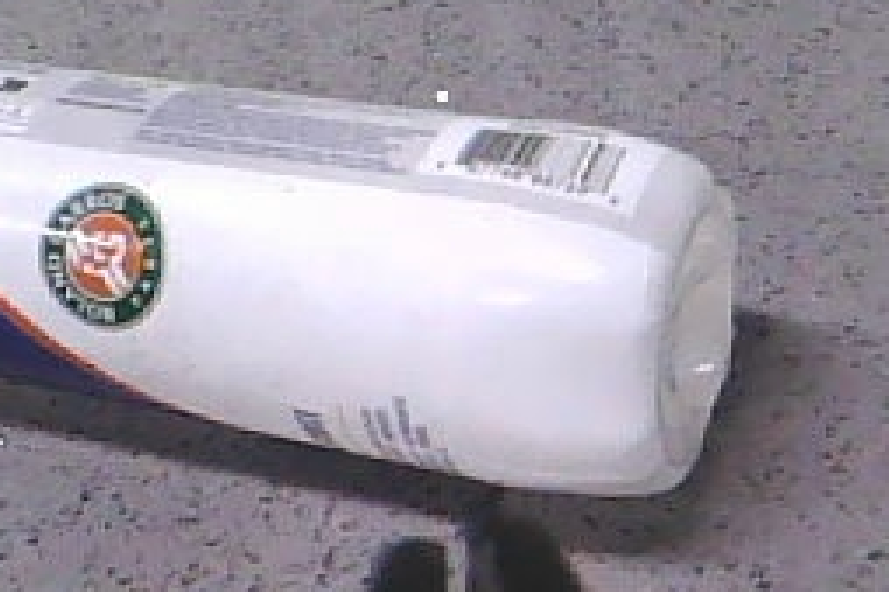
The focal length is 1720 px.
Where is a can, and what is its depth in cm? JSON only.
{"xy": [491, 299], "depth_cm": 31.2}
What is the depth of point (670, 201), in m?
0.319
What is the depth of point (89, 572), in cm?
36.1
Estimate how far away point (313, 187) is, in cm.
33.0
